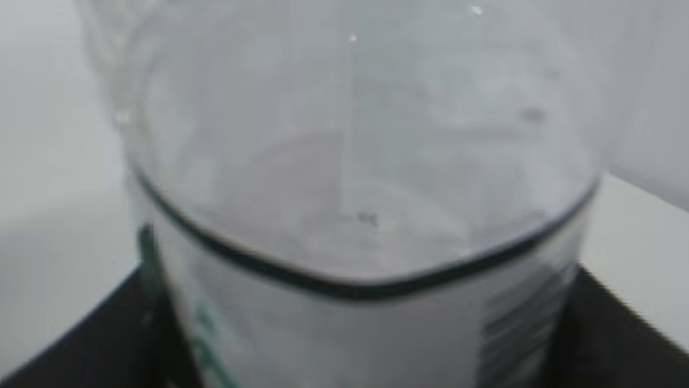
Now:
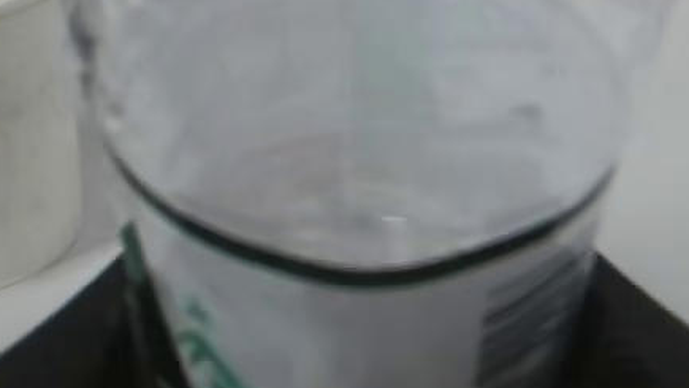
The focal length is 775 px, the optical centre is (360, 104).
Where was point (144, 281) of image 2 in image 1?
on the gripper
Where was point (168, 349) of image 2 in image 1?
on the gripper
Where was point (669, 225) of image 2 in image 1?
out of view
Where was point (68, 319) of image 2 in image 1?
on the gripper
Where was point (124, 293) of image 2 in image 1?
on the gripper
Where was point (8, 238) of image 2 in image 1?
out of view
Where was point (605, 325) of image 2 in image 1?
on the gripper
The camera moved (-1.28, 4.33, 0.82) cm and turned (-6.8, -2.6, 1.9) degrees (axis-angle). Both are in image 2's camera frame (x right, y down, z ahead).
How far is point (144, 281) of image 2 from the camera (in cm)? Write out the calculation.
Same point in image 1: it moves with the camera, so can't triangulate
Depth by eye: about 9.5 cm
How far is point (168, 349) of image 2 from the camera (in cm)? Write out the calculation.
Same point in image 1: it moves with the camera, so can't triangulate
Depth by eye: about 8.5 cm
